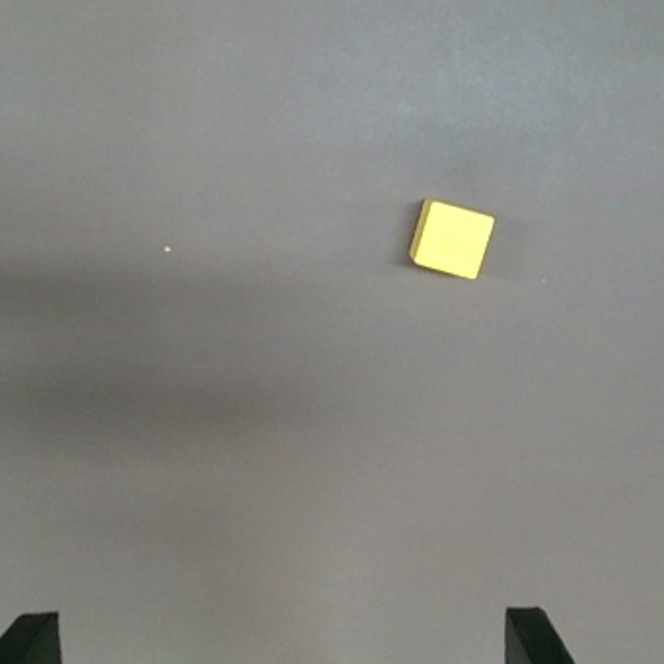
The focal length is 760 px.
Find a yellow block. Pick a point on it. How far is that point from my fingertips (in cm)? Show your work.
Where the fingertips would meet: pixel (284, 624), depth ~ 16.4 cm
Yellow block: pixel (450, 238), depth ~ 57.3 cm
Ahead = object depth - fingertip depth = 57.3 - 16.4 = 40.9 cm
Right of the fingertips ~ 10.0 cm
Down from the fingertips ~ -14.4 cm
Total distance = sqrt(ahead**2 + right**2 + down**2) = sqrt(40.9**2 + 10.0**2 + (-14.4)**2) = 44.5 cm
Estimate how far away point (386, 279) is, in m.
0.629
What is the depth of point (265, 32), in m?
0.584
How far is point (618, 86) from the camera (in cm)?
58.9
